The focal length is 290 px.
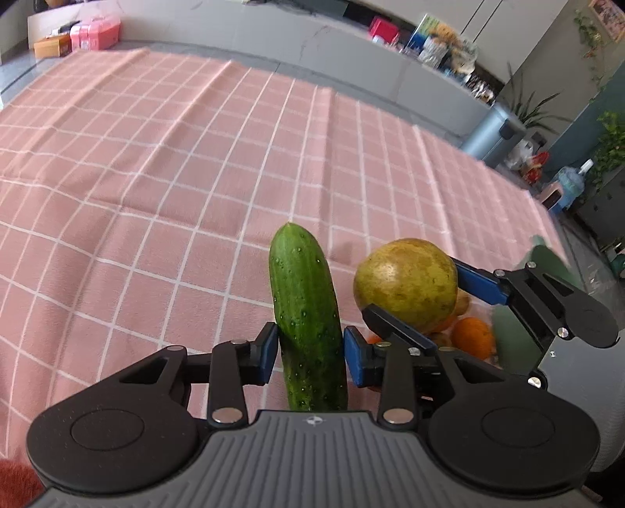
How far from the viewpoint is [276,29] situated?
1.13 metres

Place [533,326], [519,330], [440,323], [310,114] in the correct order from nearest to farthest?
[533,326], [440,323], [519,330], [310,114]

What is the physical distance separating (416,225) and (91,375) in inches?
13.58

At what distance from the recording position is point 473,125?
4.830 feet

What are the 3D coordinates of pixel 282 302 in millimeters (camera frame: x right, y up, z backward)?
(-14, -20, -134)

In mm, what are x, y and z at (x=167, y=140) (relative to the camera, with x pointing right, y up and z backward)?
(-154, 127, -262)

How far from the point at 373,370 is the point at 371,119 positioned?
426 millimetres

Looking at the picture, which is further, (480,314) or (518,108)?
(518,108)

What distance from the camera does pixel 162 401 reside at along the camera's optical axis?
59mm

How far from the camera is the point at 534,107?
139.4 centimetres

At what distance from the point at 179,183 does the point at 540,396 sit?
28.4cm

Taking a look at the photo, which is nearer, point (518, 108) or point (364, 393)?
point (364, 393)

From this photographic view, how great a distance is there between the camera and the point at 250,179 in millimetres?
272

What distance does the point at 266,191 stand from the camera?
271 mm

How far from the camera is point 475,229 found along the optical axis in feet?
1.21

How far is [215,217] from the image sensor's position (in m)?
0.24

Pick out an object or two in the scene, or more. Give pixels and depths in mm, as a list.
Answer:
- cucumber (303, 313): 129 mm

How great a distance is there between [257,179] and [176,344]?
0.17 meters
